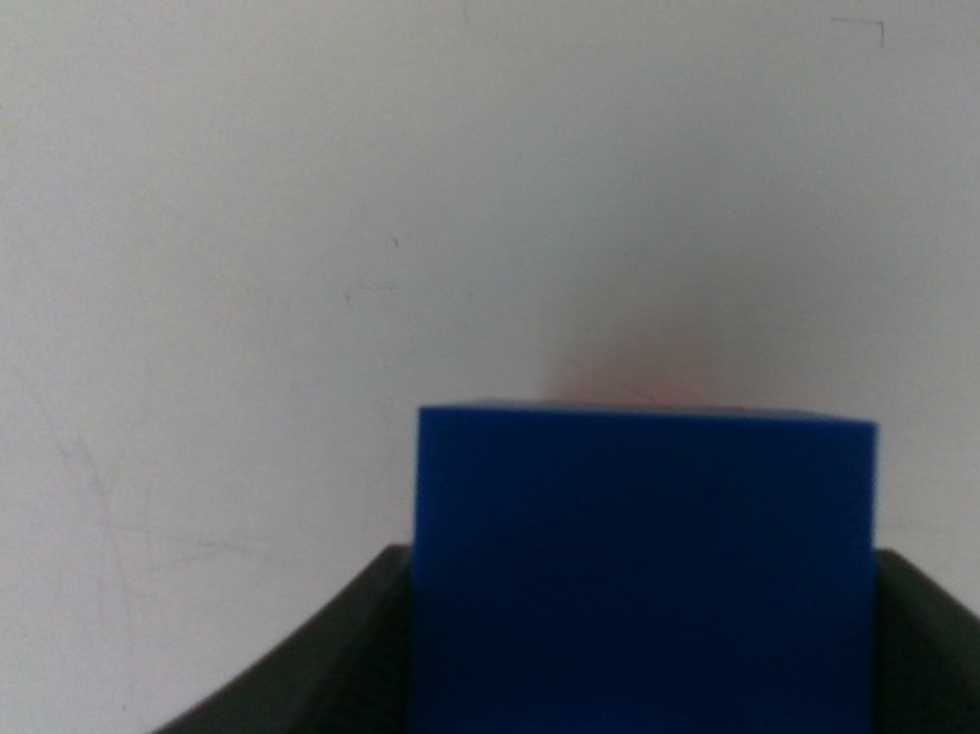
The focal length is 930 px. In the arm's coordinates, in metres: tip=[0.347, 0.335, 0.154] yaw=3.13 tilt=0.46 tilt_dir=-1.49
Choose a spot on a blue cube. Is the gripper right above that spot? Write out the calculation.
Blue cube: pixel (644, 540)
Going straight down, the gripper lands at: (634, 614)
Offset right in the picture: about 0.002 m
Offset up in the picture: about 0.010 m
Picture right, in the arm's axes = (cos(yaw), sin(yaw)) = (cos(3.13), sin(3.13)) = (-1.000, 0.012)
Picture up, in the arm's axes = (-sin(yaw), cos(yaw)) = (-0.012, -1.000)
Move = offset right * picture right + offset up * picture up = 0.002 * (-1.000, 0.012) + 0.010 * (-0.012, -1.000) = (-0.002, -0.010) m
New position = tip + move = (0.347, 0.335) + (-0.002, -0.010) = (0.345, 0.325) m
Distance to move = sqrt((-0.002)^2 + (-0.010)^2) = 0.010 m
Lined up (within 0.02 m)? 0.010 < 0.02, so yes
